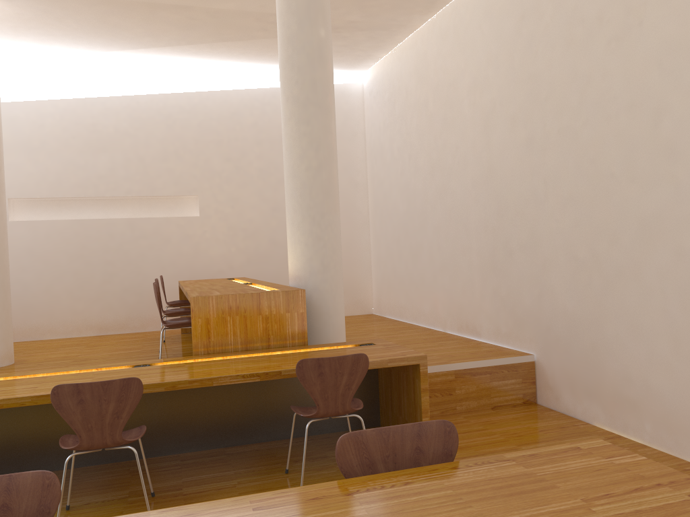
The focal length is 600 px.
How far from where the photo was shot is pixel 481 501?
1.44 meters

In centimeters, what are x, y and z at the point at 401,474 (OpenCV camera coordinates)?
(15, 59, 165)

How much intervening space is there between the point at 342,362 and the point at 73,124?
5481 mm

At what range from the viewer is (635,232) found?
3550mm

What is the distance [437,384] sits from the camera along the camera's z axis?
4.33 m

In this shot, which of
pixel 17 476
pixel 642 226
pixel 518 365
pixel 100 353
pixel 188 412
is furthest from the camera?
pixel 100 353

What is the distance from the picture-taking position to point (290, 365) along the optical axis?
335 cm

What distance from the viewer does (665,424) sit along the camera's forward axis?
11.2 feet

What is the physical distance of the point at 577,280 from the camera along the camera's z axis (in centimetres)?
406

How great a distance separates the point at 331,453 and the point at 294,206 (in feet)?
6.11

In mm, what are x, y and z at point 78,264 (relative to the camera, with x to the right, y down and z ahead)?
(-3128, 67, 7014)

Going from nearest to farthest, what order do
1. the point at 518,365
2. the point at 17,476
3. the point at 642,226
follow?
the point at 17,476, the point at 642,226, the point at 518,365

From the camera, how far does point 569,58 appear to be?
159 inches

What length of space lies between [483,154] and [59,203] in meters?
5.03

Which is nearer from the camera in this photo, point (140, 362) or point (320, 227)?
point (140, 362)

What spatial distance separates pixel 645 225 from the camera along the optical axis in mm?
3469

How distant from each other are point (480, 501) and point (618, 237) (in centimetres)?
271

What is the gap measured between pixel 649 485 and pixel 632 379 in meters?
2.35

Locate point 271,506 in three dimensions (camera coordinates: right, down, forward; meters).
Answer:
(-0.18, 0.61, 1.47)

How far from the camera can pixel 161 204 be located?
750 cm

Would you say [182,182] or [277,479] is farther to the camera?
[182,182]

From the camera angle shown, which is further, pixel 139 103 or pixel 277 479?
pixel 139 103

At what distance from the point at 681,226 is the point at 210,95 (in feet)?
19.0
